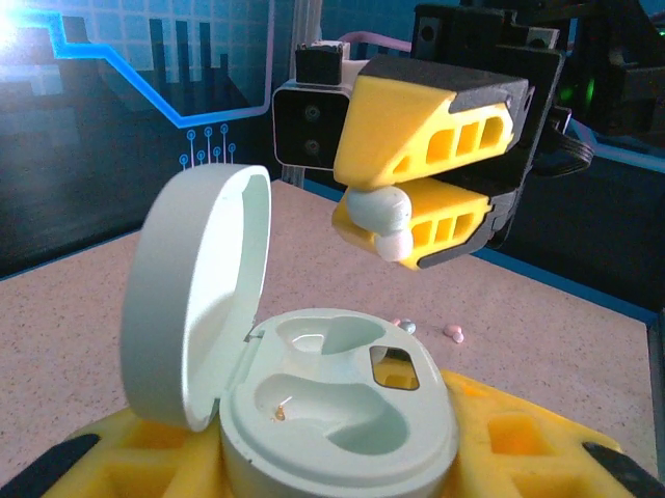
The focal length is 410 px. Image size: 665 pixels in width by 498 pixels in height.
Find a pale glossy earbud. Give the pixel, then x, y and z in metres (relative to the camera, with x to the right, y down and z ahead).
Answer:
(379, 213), at (0.014, -0.010, 0.121)

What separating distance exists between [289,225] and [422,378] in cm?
64.5

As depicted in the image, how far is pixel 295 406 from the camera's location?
69mm

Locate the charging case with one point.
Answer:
(338, 399)

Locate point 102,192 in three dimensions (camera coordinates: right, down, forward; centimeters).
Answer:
(-33.8, -8.2, 59.0)

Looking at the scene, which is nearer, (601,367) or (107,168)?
(601,367)

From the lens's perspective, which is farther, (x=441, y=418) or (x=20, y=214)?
(x=20, y=214)

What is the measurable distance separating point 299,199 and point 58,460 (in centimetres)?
76.5

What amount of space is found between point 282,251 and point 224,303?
54.7 centimetres

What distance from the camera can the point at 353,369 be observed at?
7.3 cm

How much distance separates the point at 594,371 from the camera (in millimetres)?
484

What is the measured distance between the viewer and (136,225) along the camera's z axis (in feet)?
2.162

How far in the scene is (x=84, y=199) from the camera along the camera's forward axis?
0.573 metres

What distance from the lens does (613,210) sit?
615mm

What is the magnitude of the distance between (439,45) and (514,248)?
62.3cm

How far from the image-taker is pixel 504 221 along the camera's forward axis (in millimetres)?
171

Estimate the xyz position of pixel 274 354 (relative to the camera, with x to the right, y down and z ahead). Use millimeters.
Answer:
(-11, 20, 76)

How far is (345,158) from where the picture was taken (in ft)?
0.408

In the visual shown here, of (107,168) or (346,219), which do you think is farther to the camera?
(107,168)
